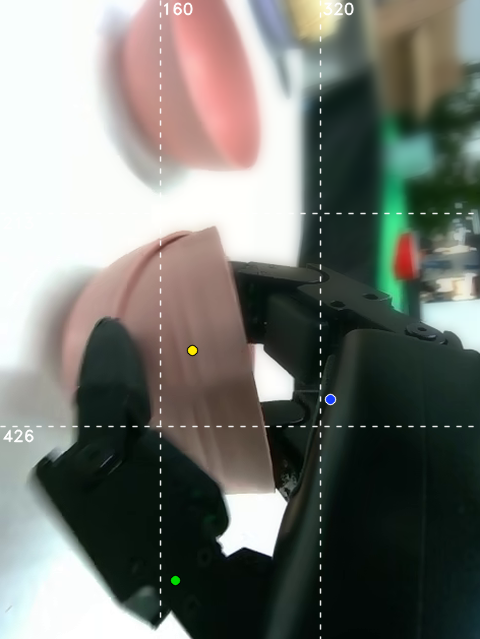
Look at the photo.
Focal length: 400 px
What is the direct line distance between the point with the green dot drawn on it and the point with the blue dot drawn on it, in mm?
43mm

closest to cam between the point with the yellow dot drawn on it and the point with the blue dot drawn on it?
the point with the blue dot drawn on it

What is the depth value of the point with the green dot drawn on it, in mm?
69mm

